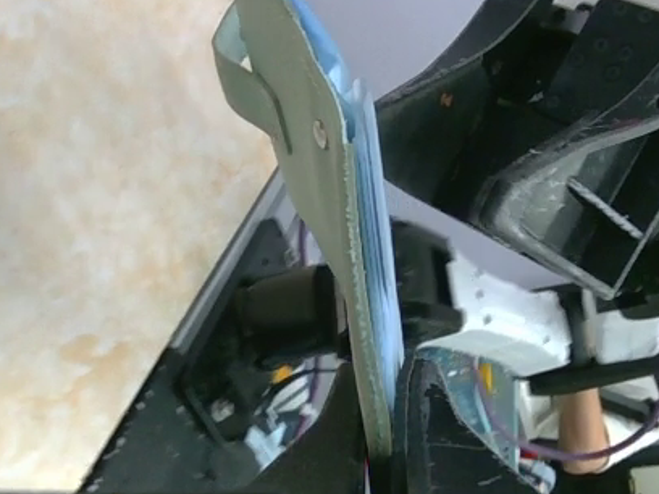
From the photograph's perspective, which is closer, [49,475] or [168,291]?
[49,475]

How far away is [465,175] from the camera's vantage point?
0.265 m

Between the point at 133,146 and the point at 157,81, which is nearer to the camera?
the point at 133,146

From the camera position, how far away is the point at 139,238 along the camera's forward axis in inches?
16.33

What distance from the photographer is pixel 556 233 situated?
0.722 ft

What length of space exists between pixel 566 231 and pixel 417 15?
1.614 ft

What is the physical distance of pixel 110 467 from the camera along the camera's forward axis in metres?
0.347

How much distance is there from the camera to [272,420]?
1.605ft

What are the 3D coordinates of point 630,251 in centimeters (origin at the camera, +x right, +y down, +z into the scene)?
(10.2, 0.1, 22.8)

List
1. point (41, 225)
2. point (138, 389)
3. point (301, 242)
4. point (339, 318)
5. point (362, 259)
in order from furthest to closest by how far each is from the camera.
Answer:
1. point (301, 242)
2. point (339, 318)
3. point (138, 389)
4. point (41, 225)
5. point (362, 259)

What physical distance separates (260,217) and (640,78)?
1.210 ft

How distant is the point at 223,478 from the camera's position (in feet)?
1.404

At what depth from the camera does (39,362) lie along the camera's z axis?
0.325 meters

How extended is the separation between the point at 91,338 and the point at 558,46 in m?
0.258

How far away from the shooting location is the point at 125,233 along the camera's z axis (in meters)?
0.403

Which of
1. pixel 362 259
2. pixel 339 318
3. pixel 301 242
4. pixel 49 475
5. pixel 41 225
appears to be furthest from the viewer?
pixel 301 242

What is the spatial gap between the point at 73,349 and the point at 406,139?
0.675 feet

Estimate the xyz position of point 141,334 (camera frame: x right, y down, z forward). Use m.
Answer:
(-0.104, 0.049, 0.397)

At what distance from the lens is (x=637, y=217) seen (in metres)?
0.229

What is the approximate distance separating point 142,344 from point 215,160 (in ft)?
0.559

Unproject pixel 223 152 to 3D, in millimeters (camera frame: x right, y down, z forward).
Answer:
(-78, -70, 535)

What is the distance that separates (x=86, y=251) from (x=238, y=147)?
0.210m
